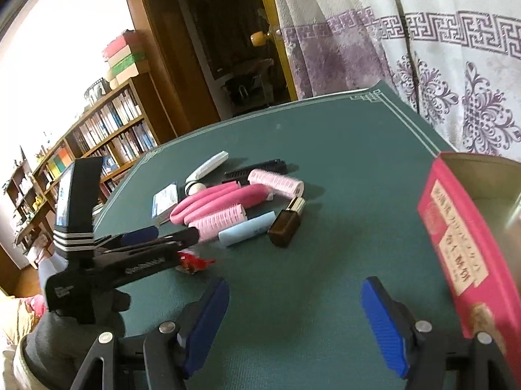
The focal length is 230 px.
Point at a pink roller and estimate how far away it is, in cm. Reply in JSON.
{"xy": [250, 195], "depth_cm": 27.4}
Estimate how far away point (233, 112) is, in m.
3.013
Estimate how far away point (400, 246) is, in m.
0.204
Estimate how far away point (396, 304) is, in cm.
8.6
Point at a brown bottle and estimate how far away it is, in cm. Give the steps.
Location: (281, 232)
Endpoints: (278, 215), (298, 227)
Span in pixels = √((298 - 278)² + (227 - 215)²) = 23 px
True span ≈ 2.4 cm
Distance = focal length · true span / span in pixels = 230 · 2.4 / 23 = 24.0 cm
